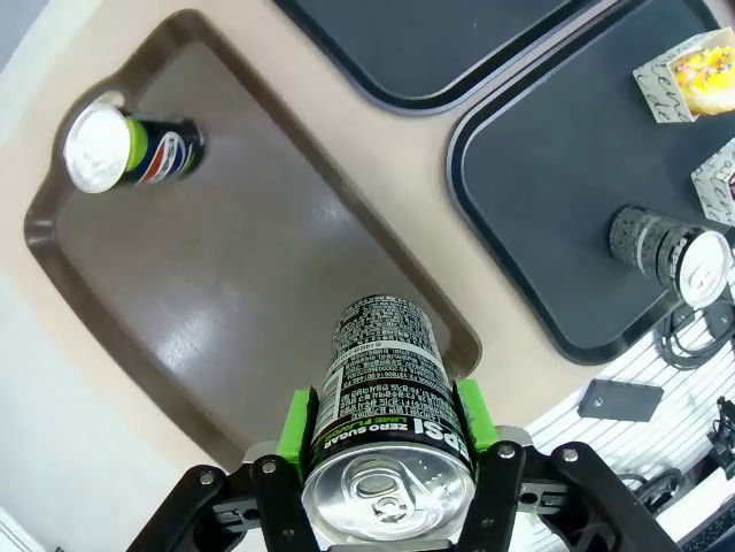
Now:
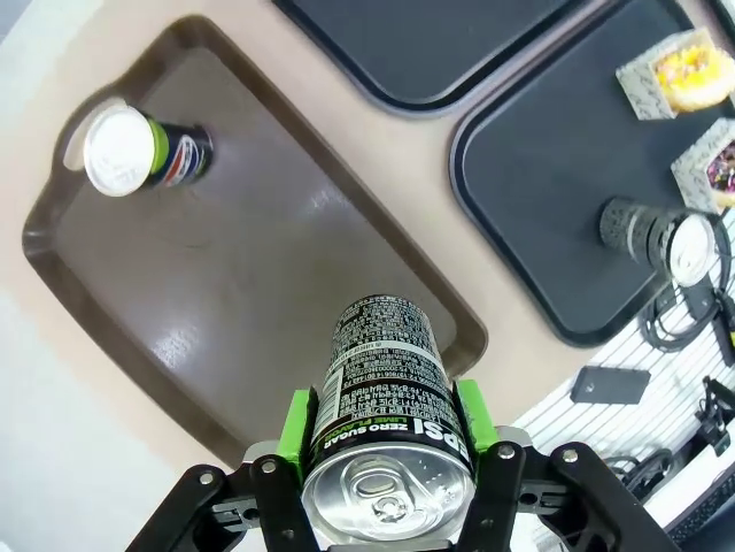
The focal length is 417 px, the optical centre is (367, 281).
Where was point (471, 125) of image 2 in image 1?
[471, 124]
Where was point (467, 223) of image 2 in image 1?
[466, 228]
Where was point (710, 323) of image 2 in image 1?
[729, 342]
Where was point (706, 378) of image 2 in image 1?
[721, 399]
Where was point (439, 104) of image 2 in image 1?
[437, 101]
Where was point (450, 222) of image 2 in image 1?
[447, 226]
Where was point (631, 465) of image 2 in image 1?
[637, 483]
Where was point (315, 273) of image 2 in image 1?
[305, 274]
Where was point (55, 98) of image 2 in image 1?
[58, 92]
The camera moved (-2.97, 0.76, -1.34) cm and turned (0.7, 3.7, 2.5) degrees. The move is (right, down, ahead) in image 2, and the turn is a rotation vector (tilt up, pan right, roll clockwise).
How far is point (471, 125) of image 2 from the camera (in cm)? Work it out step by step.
Match in image 1: (471, 124)
Lens distortion: too large to triangulate
Depth by eye ≈ 32.2 cm
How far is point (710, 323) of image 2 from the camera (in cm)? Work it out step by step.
Match in image 1: (729, 342)
Lens distortion: too large to triangulate
Depth by eye ≈ 57.4 cm
